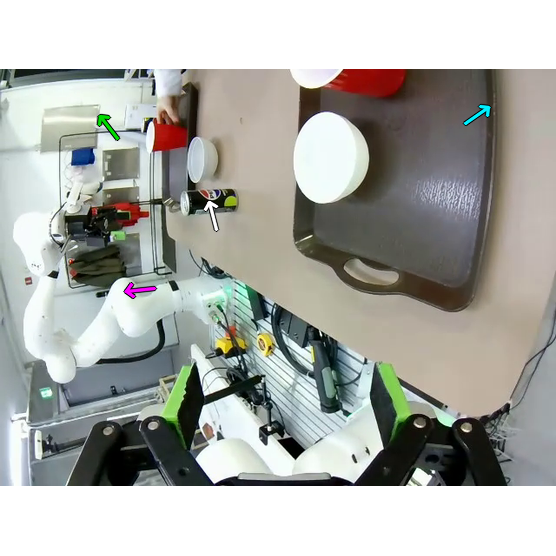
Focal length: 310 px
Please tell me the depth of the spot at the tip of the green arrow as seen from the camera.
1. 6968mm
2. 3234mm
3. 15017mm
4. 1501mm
2. 3234mm

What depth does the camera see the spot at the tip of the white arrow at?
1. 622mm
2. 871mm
1. 622mm

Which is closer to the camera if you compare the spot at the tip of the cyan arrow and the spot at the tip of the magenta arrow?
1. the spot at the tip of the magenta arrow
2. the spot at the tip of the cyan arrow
2. the spot at the tip of the cyan arrow

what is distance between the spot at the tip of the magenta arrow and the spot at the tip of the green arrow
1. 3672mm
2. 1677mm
1. 3672mm

